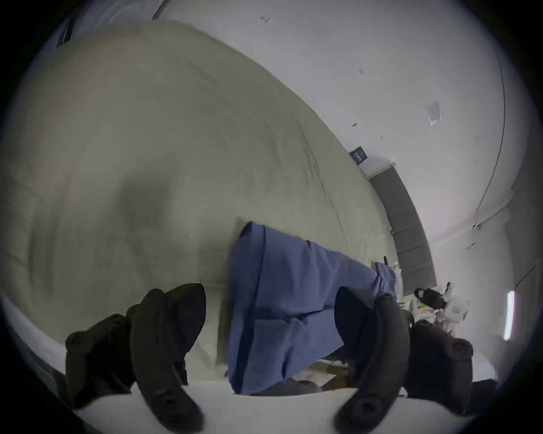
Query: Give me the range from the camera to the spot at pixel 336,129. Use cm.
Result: 106.0 cm
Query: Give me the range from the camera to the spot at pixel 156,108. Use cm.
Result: 13.4 cm
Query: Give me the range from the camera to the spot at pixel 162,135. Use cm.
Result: 13.3 cm
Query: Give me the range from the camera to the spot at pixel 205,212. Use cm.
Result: 14.4 cm
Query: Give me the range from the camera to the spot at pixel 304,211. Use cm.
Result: 26.3 cm
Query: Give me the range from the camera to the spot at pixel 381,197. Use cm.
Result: 119.8 cm
